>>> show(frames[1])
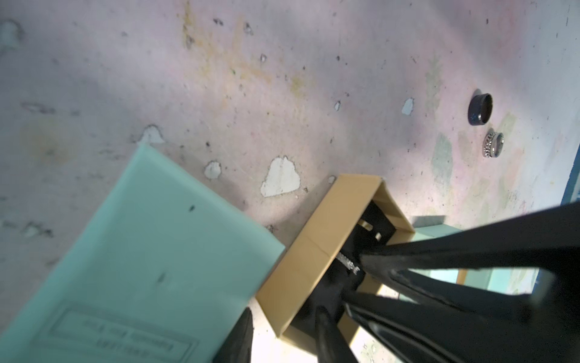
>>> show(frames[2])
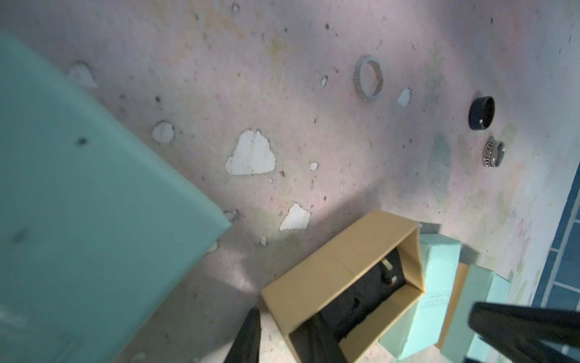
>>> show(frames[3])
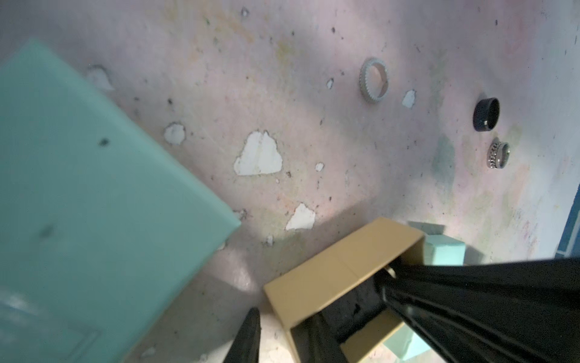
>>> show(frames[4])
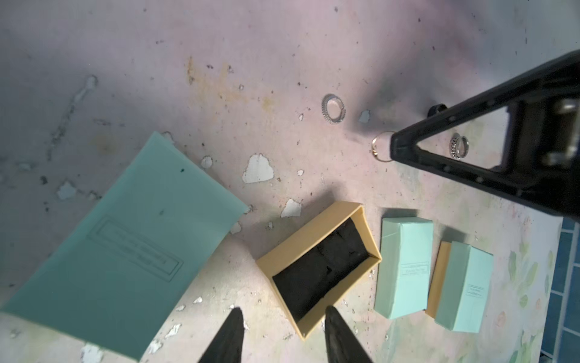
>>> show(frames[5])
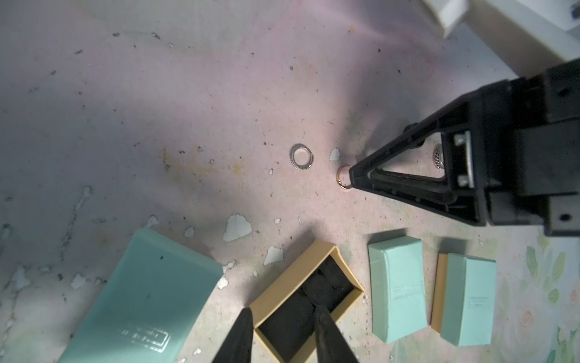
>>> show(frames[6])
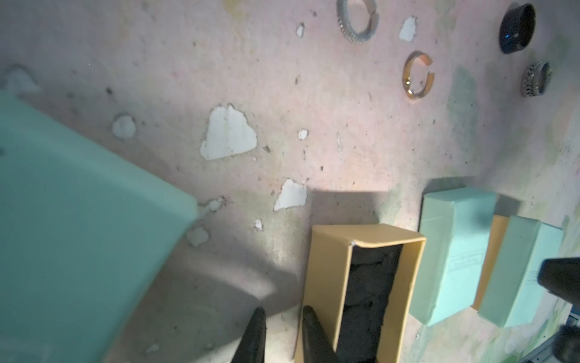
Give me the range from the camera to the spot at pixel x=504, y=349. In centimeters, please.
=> 25.7 centimeters.
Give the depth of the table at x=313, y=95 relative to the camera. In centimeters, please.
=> 8.4 centimeters.
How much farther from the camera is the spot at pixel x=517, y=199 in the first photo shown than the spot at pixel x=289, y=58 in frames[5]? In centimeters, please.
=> 10.6 centimeters.
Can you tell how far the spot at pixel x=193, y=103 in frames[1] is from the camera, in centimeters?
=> 7.4 centimeters.
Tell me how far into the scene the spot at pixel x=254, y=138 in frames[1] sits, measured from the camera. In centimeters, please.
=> 8.6 centimeters.
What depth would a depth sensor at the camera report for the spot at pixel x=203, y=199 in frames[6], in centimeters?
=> 7.5 centimeters.
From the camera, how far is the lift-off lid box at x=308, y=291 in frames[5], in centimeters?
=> 14.5 centimeters.
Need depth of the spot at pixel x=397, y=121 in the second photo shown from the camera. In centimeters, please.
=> 11.8 centimeters.
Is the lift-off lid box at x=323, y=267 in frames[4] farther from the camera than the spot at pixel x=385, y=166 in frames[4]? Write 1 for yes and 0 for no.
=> 0
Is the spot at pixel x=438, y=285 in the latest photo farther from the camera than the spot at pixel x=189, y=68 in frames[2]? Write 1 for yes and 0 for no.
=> 1
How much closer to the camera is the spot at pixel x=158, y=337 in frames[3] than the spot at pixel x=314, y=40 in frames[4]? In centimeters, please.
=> 6.2 centimeters.
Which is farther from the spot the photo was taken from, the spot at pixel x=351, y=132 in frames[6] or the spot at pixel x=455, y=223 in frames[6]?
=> The spot at pixel x=455, y=223 in frames[6].
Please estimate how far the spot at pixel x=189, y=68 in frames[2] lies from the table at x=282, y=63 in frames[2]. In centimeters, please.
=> 3.5 centimeters.
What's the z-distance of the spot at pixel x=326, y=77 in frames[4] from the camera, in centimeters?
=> 14.5 centimeters.
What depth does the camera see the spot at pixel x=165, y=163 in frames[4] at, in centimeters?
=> 8.5 centimeters.
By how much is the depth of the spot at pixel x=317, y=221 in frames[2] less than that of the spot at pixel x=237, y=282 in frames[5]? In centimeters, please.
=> 4.4 centimeters.
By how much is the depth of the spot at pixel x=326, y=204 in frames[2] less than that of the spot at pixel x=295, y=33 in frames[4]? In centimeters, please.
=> 2.9 centimeters.
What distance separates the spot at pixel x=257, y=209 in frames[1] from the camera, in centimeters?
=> 9.3 centimeters.
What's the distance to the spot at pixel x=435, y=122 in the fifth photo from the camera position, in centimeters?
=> 12.2 centimeters.
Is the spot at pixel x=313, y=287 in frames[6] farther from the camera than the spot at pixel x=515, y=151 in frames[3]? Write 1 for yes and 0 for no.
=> 0
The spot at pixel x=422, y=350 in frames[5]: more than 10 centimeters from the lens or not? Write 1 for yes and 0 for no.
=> 1
